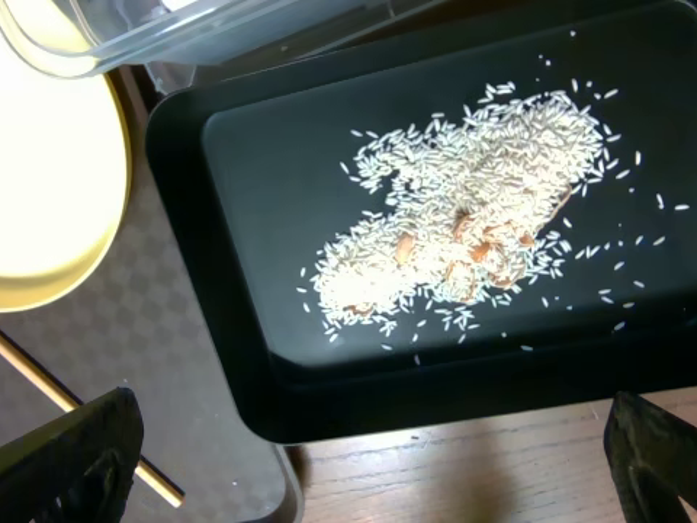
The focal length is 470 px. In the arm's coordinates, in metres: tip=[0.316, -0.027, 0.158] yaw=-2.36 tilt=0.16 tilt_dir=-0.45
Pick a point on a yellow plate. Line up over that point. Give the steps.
Yellow plate: at (18, 150)
Spot straight below the gripper: (386, 241)
Gap right in the image ≈ -0.202 m
Gap up in the image ≈ 0.045 m
Image right, in the arm's axes = (cos(yaw), sin(yaw)) = (cos(-2.36), sin(-2.36)) = (-0.710, -0.704)
Image up, in the arm's axes = (-sin(yaw), cos(yaw)) = (0.704, -0.710)
Move = gap right × image right + gap up × image up = -0.202 × (-0.710, -0.704) + 0.045 × (0.704, -0.710) = (0.175, 0.110) m
New position = tip + move = (0.316, -0.027) + (0.175, 0.110) = (0.491, 0.083) m
Distance to move = √(0.175² + 0.110²) = 0.207 m
Lined up to begin with (within 0.02 m)? 0.207 ≥ 0.02, so no
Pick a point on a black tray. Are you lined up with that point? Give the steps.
Black tray: at (250, 140)
Spot straight below the gripper: (386, 241)
Gap right in the image ≈ -0.072 m
Gap up in the image ≈ 0.051 m
Image right, in the arm's axes = (cos(yaw), sin(yaw)) = (cos(-2.36), sin(-2.36)) = (-0.710, -0.704)
Image up, in the arm's axes = (-sin(yaw), cos(yaw)) = (0.704, -0.710)
Move = gap right × image right + gap up × image up = -0.072 × (-0.710, -0.704) + 0.051 × (0.704, -0.710) = (0.087, 0.014) m
New position = tip + move = (0.316, -0.027) + (0.087, 0.014) = (0.403, -0.013) m
Distance to move = √(0.087² + 0.014²) = 0.088 m
Lined up (within 0.02 m)? 0.088 ≥ 0.02, so no
